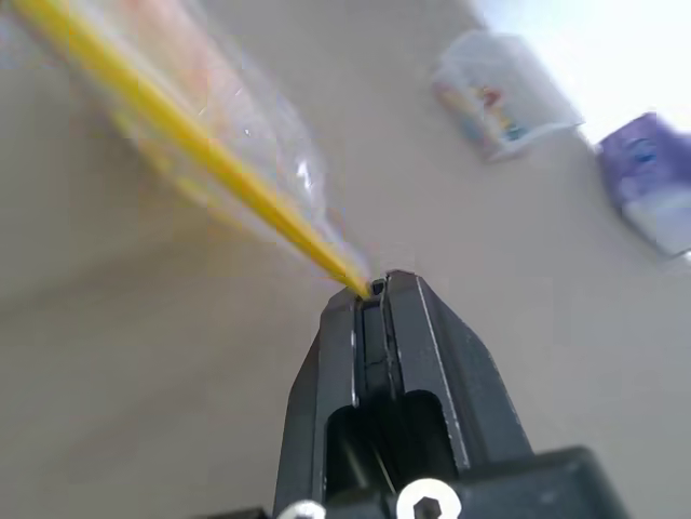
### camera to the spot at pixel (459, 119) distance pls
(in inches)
14.6 in

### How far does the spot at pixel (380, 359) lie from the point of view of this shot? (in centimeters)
7.0 cm

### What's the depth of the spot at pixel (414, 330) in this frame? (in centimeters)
7.0 cm

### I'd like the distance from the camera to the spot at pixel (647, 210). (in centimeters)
41.9 cm

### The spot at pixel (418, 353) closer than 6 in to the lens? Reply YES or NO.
YES

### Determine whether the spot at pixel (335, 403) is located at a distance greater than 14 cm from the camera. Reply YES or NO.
NO

